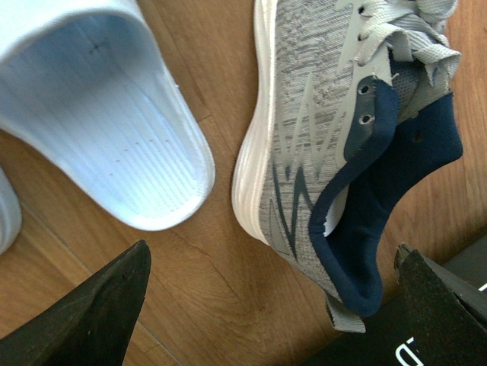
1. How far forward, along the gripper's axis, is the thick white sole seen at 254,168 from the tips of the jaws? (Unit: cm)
10.5 centimeters
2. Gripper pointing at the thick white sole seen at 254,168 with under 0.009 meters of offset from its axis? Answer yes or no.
no
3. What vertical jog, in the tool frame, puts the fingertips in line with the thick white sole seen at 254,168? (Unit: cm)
down 2.2 centimeters
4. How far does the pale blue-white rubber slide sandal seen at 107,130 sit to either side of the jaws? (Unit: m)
left 0.091 meters
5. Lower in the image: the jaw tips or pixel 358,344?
pixel 358,344
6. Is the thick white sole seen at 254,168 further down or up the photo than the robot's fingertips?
up
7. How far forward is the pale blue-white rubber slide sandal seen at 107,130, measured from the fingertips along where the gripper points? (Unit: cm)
9.8 centimeters
